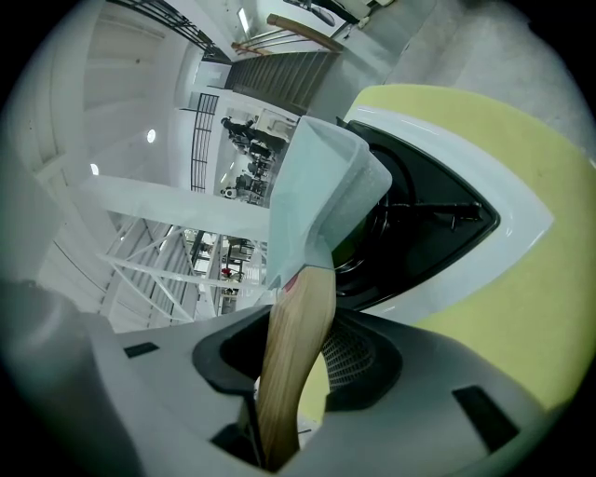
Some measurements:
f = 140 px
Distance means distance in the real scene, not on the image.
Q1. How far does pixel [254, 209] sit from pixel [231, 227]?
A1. 0.27 metres

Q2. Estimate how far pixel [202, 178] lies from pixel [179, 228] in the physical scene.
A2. 6.85 metres

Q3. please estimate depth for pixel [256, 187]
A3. 4.81 metres

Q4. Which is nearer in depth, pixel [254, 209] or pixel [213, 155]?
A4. pixel [254, 209]

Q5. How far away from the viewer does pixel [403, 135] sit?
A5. 0.10 metres

